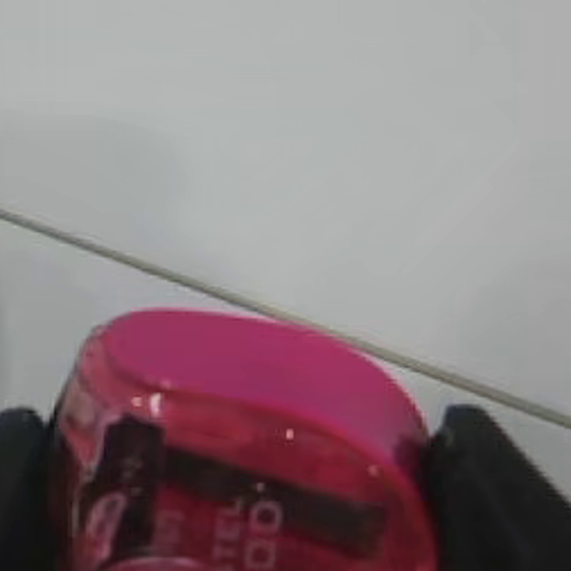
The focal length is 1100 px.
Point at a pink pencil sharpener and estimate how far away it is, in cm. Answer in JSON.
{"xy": [247, 540], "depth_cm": 10.6}
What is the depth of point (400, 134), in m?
0.386
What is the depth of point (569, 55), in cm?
41.4
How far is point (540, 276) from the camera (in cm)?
35.9
